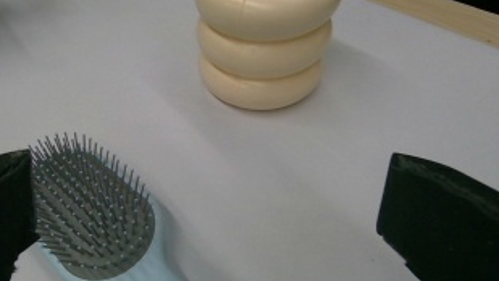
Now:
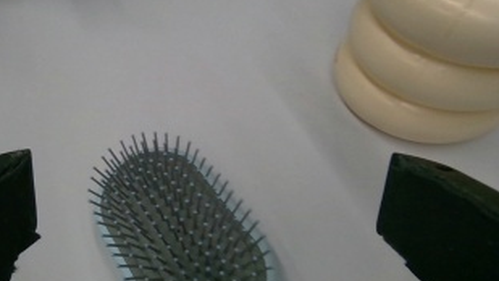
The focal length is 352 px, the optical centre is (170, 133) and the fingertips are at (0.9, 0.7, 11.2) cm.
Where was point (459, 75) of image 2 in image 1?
[265, 49]
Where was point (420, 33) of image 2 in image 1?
[228, 23]
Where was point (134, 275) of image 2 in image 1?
[48, 243]
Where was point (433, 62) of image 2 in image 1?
[245, 43]
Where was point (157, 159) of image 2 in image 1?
[61, 152]
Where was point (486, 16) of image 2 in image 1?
[258, 4]
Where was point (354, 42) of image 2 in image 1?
[203, 46]
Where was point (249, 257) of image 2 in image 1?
[140, 209]
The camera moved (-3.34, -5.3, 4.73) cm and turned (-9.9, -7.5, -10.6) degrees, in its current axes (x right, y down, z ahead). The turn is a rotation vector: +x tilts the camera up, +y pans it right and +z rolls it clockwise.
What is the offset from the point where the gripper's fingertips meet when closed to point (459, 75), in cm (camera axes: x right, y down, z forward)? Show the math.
Same point in image 1: (265, 49)
Lens distortion: small
Corrected for the turn = (265, 49) rotated by (9.9, 7.5, 10.6) degrees = (345, 1)
Parallax in x = 345 - 459 = -114 px
Pixels from centre = 345 - 170 = 175 px
Depth = (focal length * move right - pixels from centre * move ahead) / parallax = (352 * (-3.34) - 175 * 4.73) / (-114) = (-1175.68 - 827.75) / (-114) = -2003.43 / (-114) = 17.6 cm
Right of the camera: about 14.6 cm
Down from the camera: about -3.0 cm
Offset = (right, down, depth) - fingertips = (14.6, -3.0, 17.6) - (0.9, 0.7, 11.2) = (13.7, -3.7, 6.4) cm
Would the fingertips close on that exact spot? no
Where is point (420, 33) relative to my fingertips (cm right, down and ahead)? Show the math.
Same point in image 1: (228, 23)
Lens distortion: small
Corrected for the turn = (228, 23) rotated by (9.9, 7.5, 10.6) degrees = (310, -35)
Parallax in x = 310 - 420 = -110 px
Pixels from centre = 310 - 170 = 140 px
Depth = (focal length * move right - pixels from centre * move ahead) / parallax = (352 * (-3.34) - 140 * 4.73) / (-110) = (-1175.68 - 662.2) / (-110) = -1837.88 / (-110) = 16.7 cm
Right of the camera = (x - centre x) * depth / focal length = (420 - 170) * 16.7 / 352 = 11.9 cm
Down from the camera = (y - centre y) * depth / focal length = (33 - 133) * 16.7 / 352 = -4.7 cm
Offset = (right, down, depth) - fingertips = (11.9, -4.7, 16.7) - (0.9, 0.7, 11.2) = (11.0, -5.4, 5.5) cm
Would the fingertips close on that exact spot? no
